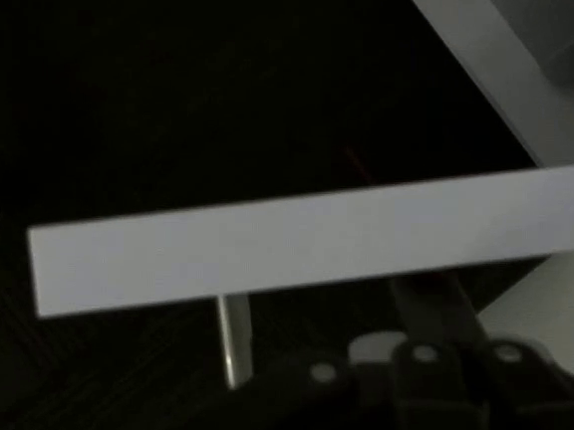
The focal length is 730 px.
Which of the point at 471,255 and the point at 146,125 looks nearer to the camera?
the point at 471,255

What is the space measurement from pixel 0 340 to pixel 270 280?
970 millimetres

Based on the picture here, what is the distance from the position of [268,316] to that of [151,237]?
92.4cm

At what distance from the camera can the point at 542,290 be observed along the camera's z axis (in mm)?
843

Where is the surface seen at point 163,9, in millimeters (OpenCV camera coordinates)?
(-178, -297, 1069)

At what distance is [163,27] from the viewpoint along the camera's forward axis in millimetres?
1068

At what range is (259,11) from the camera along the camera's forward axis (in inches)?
42.54

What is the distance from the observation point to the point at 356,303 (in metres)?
1.078

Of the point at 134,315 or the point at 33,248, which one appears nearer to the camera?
the point at 33,248

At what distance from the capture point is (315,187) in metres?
1.080

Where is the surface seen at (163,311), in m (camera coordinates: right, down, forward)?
(-0.179, 0.140, 1.057)

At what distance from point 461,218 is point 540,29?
2.664 feet

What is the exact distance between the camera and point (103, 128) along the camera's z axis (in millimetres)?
1054

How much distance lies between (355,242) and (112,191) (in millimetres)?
933

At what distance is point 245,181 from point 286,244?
3.009ft

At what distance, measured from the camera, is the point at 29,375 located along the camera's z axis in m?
1.030

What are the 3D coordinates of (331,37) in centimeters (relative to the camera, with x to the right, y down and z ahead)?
(6.5, -26.1, 108.6)

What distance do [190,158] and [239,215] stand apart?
0.921 metres

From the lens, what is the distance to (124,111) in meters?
1.058

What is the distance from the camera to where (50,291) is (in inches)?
5.91

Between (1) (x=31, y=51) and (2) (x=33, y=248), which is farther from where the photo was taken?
(1) (x=31, y=51)
